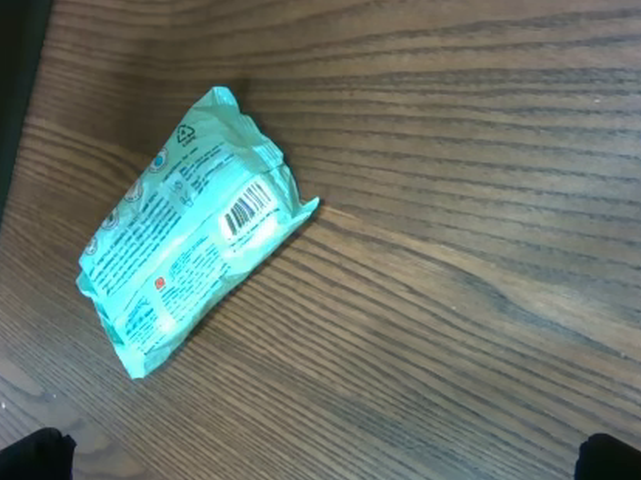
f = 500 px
- To line up the gripper with the green packet @ <209, 211>, which way, left or right, should the green packet @ <209, 211> be moved in the camera's view?
1: right
2: left
- 1
- If the green packet @ <209, 211> is the target, is a rightward correction in the camera view the wrong move?
1: no
2: yes
- 2
